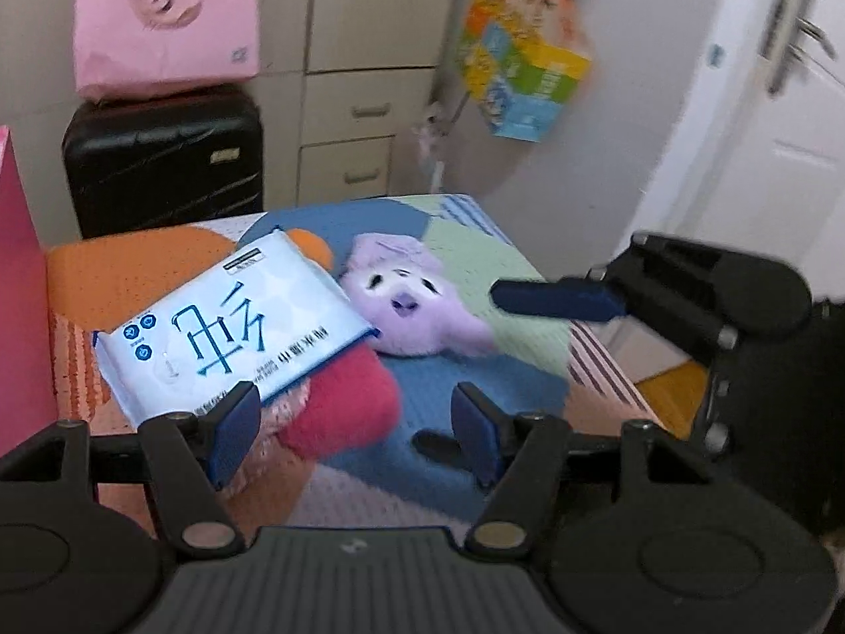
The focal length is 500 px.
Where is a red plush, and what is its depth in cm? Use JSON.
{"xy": [353, 401], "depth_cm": 22.8}
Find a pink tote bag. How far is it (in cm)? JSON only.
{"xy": [165, 16], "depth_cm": 69.3}
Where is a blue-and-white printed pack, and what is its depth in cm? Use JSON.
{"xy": [265, 317], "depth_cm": 23.6}
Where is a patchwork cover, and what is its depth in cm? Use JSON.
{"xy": [553, 368], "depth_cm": 29.8}
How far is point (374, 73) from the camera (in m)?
1.079
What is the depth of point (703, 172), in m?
0.647
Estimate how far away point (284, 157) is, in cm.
113.4
